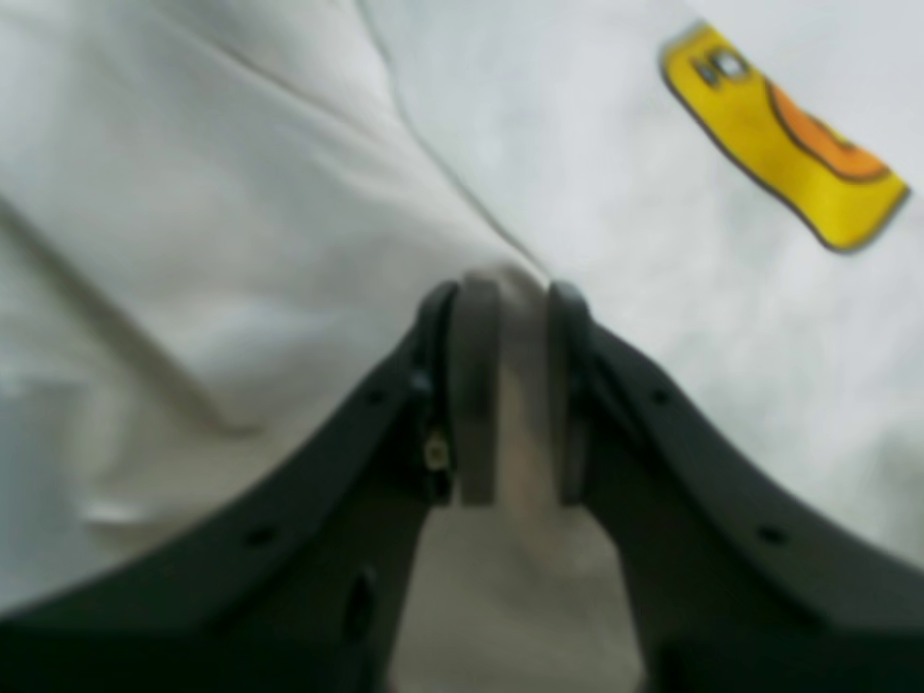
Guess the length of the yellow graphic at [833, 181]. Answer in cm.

Approx. 7.9 cm

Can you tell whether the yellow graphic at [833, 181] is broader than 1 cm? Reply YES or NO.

YES

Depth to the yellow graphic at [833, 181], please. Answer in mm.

Approx. 149 mm

